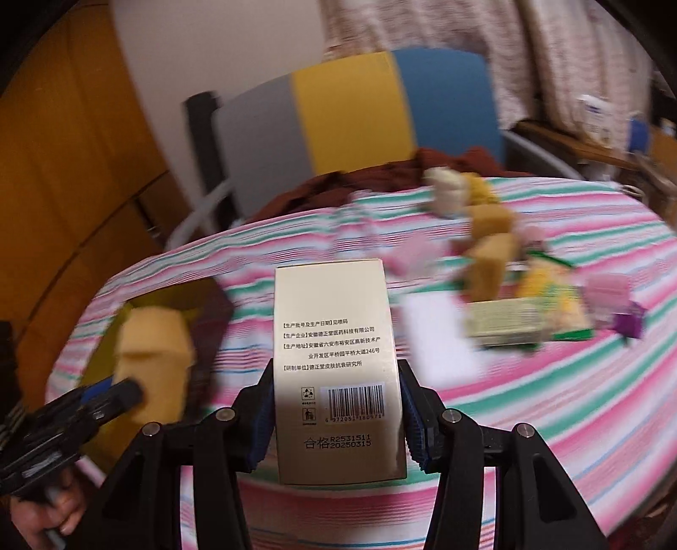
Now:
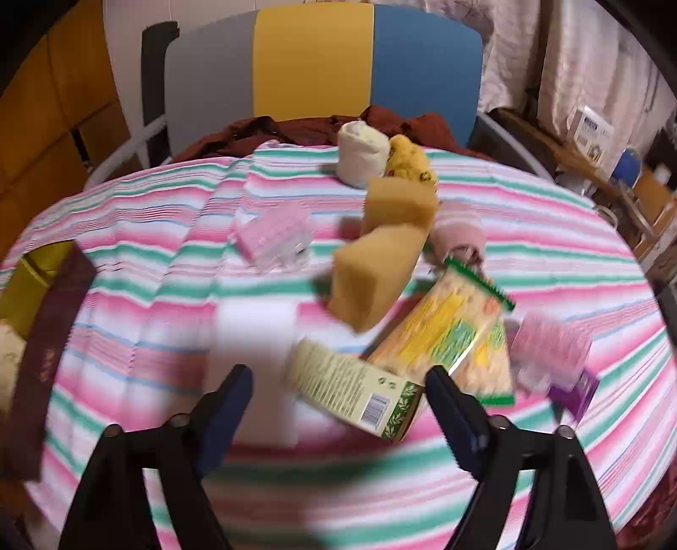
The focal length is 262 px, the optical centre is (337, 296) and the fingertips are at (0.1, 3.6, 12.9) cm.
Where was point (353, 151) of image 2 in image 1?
[443, 190]
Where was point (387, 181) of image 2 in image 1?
[478, 207]
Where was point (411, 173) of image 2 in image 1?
[485, 200]
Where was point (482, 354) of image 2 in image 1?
[565, 305]
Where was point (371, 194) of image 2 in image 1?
[475, 217]
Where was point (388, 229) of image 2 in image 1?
[492, 237]
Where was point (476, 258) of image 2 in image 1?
[542, 250]
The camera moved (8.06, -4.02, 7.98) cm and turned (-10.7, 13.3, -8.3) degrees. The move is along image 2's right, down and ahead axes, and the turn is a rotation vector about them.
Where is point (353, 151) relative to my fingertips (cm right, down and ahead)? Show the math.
In image 1: (443, 190)
Lens distortion: too large to triangulate
Estimated depth: about 24.5 cm
Right of the camera: about 1.7 cm
Down from the camera: about -15.3 cm
Offset = (right, down, depth) - fingertips = (1.7, -15.3, 24.5) - (0.1, 3.6, 12.9) = (1.6, -18.9, 11.6) cm
Between the fingers? no
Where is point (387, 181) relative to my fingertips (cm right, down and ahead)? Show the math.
In image 1: (478, 207)
Lens distortion: too large to triangulate
Estimated depth: about 18.8 cm
Right of the camera: about 3.9 cm
Down from the camera: about -9.0 cm
Offset = (right, down, depth) - fingertips = (3.9, -9.0, 18.8) - (0.1, 3.6, 12.9) = (3.8, -12.6, 5.9) cm
Between the fingers? no
